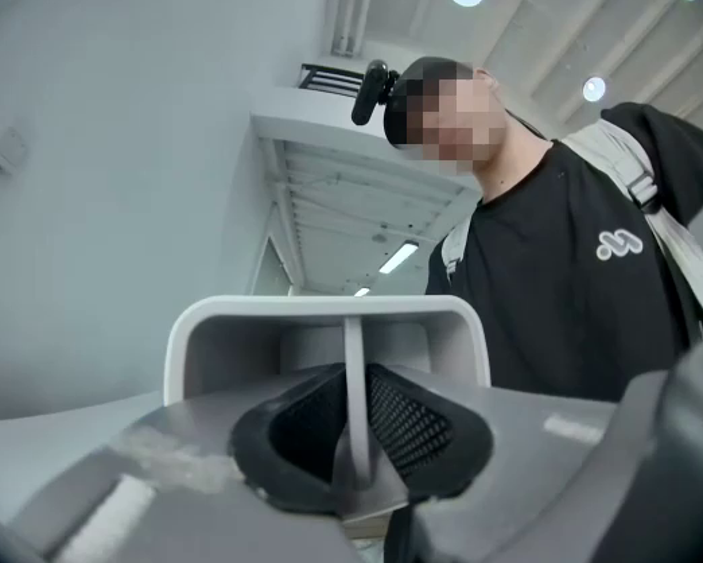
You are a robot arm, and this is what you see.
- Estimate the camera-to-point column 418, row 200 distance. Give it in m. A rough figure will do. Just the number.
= 2.0
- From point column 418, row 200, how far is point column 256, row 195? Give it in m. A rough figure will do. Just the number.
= 1.6
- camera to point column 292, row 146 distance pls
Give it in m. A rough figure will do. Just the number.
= 1.5
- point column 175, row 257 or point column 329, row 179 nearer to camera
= point column 175, row 257
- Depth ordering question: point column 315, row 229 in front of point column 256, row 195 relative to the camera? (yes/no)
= No
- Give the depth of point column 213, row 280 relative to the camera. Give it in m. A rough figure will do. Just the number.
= 1.2
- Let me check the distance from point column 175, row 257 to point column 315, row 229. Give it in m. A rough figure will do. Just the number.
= 2.1
